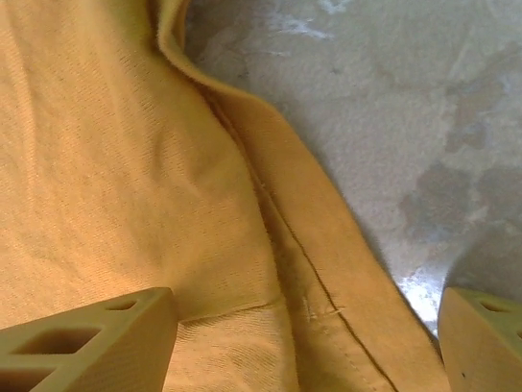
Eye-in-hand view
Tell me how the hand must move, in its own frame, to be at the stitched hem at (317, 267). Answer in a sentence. Reaching the stitched hem at (317, 267) means the fingers travel 2 millimetres to the right, 5 millimetres up and 8 millimetres forward.
